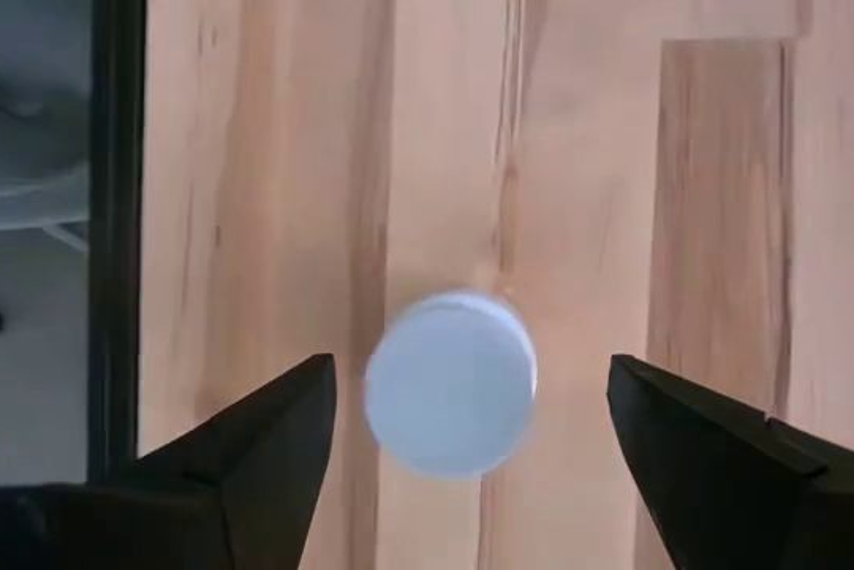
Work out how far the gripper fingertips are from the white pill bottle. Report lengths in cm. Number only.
0.7

